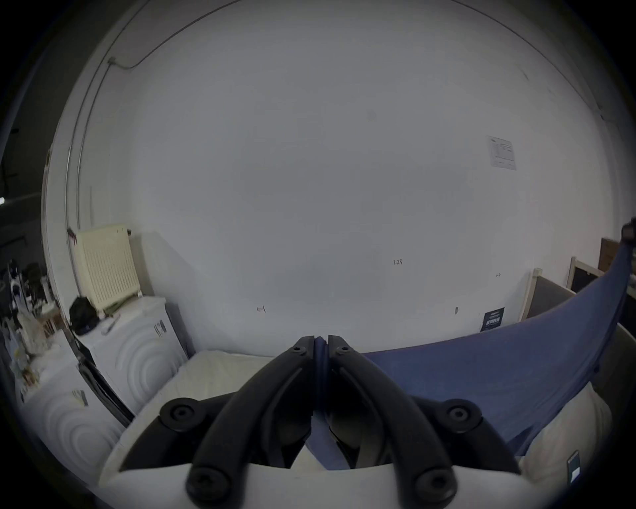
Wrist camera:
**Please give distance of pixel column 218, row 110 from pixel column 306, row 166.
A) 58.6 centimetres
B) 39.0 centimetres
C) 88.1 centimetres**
A

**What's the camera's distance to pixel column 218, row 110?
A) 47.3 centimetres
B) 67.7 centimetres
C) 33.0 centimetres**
B

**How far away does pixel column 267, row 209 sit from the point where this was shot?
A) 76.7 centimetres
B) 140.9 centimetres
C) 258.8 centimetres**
A

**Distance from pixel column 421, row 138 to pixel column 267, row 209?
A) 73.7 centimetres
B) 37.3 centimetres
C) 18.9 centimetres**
A

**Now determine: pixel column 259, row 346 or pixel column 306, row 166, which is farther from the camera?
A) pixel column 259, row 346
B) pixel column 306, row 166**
A

